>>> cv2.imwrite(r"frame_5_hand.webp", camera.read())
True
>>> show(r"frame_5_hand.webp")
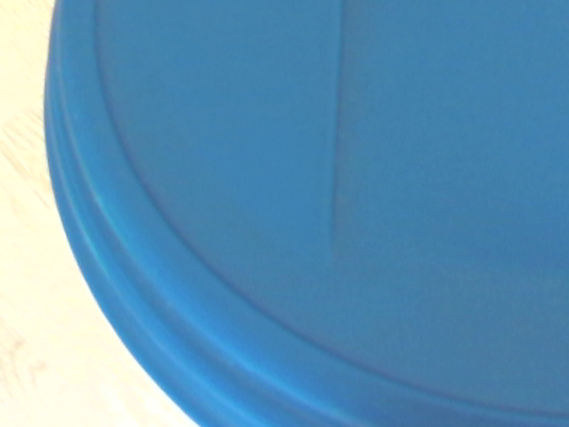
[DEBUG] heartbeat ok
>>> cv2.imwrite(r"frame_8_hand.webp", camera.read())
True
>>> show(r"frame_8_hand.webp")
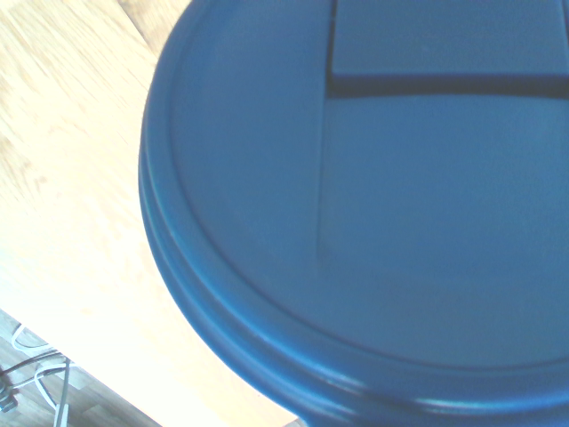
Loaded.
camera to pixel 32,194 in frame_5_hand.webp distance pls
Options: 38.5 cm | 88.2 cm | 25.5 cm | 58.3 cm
38.5 cm
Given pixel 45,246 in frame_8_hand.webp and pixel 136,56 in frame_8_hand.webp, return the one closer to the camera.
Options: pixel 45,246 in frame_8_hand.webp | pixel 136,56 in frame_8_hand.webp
pixel 136,56 in frame_8_hand.webp
